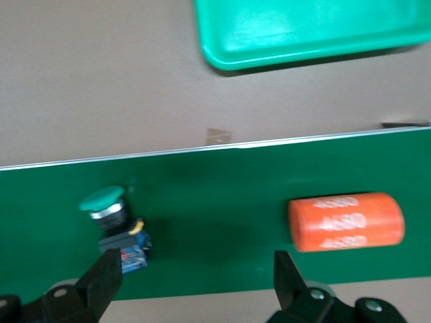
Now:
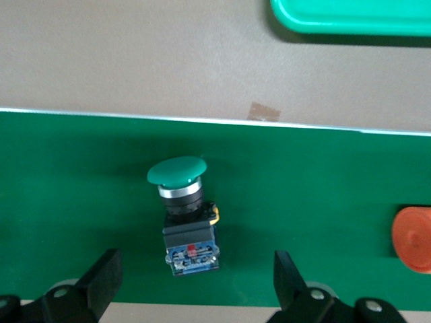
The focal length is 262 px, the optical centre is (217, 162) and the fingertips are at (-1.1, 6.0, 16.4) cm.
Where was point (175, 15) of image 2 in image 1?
[136, 72]
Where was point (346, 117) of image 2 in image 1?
[289, 127]
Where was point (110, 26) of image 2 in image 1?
[86, 90]
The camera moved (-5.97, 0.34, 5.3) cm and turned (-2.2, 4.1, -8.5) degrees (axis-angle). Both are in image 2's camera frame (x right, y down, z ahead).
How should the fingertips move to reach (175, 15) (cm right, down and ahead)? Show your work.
Same point in image 1: (136, 72)
Lens distortion: small
With the camera's turn undone = (136, 72) rotated by (2.2, -4.1, 8.5) degrees = (129, 45)
Shift in x = 129 - 175 = -46 px
Pixels from centre = 129 - 217 = -88 px
Depth = (focal length * move right - pixels from centre * move ahead) / shift = (262 * (-5.97) - (-88) * 5.3) / (-46) = (-1564.14 - (-466.4)) / (-46) = -1097.74 / (-46) = 23.9 cm
Right of the camera ~ -3.8 cm
Down from the camera ~ -13.6 cm
From the fingertips = (right, down, depth) - fingertips = (-3.8, -13.6, 23.9) - (-1.1, 6.0, 16.4) = (-2.7, -19.6, 7.5) cm
Between the fingers? no
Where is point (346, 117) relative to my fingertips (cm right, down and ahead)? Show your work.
Same point in image 1: (289, 127)
Lens distortion: small
With the camera's turn undone = (289, 127) rotated by (2.2, -4.1, 8.5) degrees = (275, 127)
Shift in x = 275 - 346 = -71 px
Pixels from centre = 275 - 217 = 58 px
Depth = (focal length * move right - pixels from centre * move ahead) / shift = (262 * (-5.97) - 58 * 5.3) / (-71) = (-1564.14 - 307.4) / (-71) = -1871.54 / (-71) = 26.4 cm
Right of the camera ~ 13.1 cm
Down from the camera ~ -4.6 cm
From the fingertips = (right, down, depth) - fingertips = (13.1, -4.6, 26.4) - (-1.1, 6.0, 16.4) = (14.2, -10.6, 10.0) cm
Between the fingers? no
